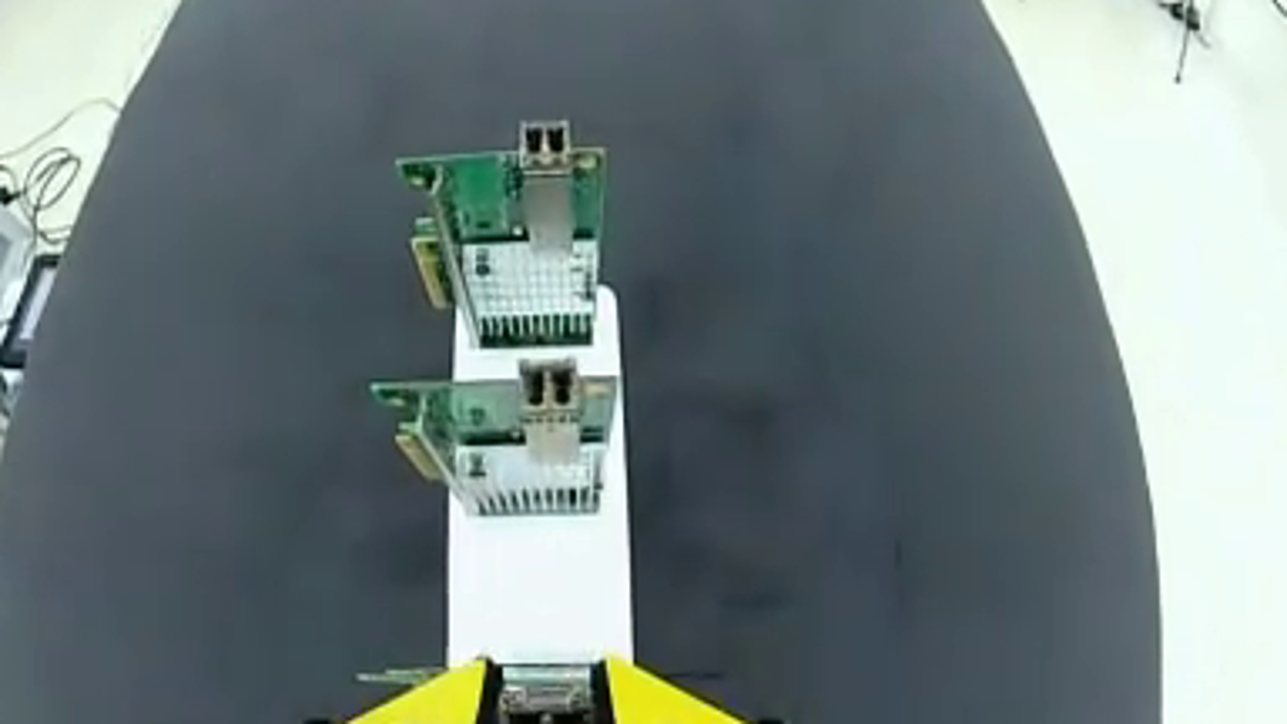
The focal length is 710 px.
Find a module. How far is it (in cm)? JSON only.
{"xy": [511, 239], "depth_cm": 24.7}
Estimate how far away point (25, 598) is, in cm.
30.2
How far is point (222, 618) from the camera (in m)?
0.302
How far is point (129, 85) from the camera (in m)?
1.468
